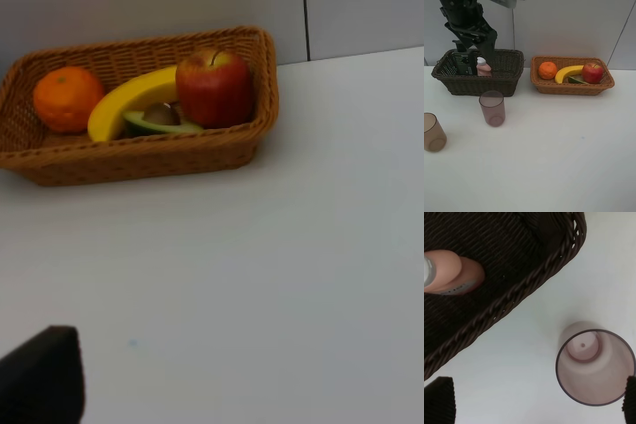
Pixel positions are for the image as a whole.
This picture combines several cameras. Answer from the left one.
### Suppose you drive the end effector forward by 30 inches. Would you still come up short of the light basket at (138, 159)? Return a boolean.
false

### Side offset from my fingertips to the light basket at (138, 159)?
5.3 inches left

